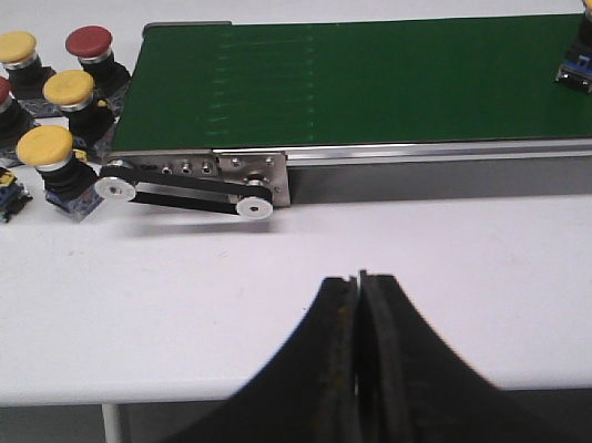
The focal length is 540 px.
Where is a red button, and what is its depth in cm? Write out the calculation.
Pixel: (87, 42)
Opposite edges: (65, 42), (111, 42)
Size in the image = 111 − 65 = 46 px
Physical size ≈ 3.8 cm
Distance = focal length × physical size / size in the image = 540 × 3.8 / 46 = 44.6 cm
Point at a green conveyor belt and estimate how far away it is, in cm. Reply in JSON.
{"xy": [215, 86], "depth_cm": 44.0}
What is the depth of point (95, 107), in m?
0.46
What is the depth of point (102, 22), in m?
0.60
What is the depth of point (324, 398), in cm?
7.1
